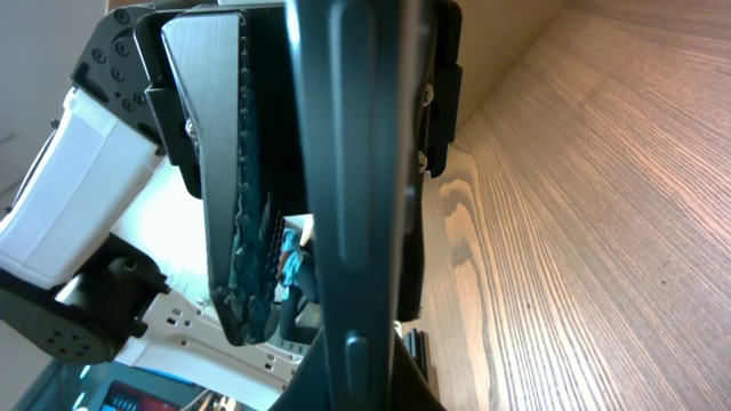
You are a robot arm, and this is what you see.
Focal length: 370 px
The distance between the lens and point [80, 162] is 226 millimeters.
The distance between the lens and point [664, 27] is 409 millimeters.
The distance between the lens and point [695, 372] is 251 millimeters.
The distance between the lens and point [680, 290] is 280 millimeters.
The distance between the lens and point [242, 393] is 368 millimeters.
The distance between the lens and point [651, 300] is 295 millimeters.
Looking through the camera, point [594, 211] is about 381 millimeters away.
